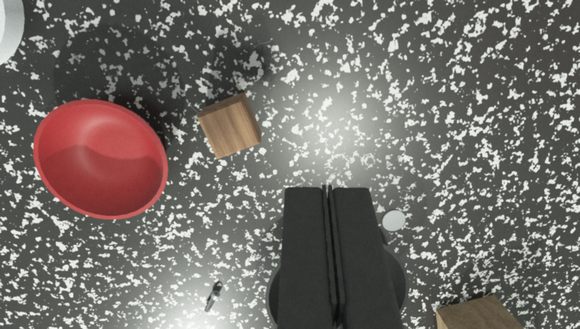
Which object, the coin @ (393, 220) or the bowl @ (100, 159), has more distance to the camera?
the coin
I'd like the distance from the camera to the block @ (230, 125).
21.5 cm
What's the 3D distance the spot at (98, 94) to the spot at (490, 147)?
30.7 cm
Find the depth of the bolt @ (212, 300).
29.8 cm
